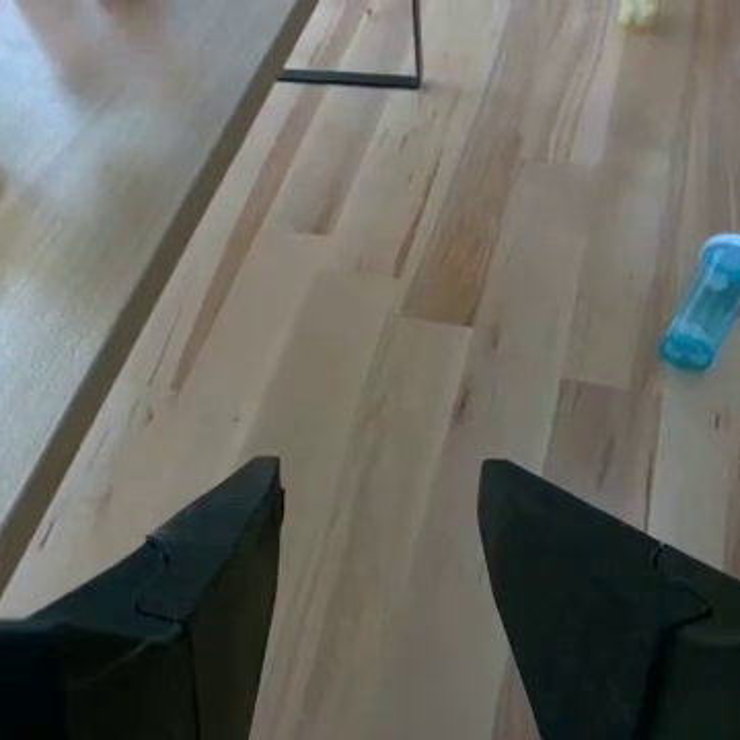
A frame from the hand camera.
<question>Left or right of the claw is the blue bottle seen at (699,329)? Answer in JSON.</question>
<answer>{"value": "right"}</answer>
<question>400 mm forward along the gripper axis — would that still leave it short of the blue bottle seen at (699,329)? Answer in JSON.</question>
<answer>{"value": false}</answer>
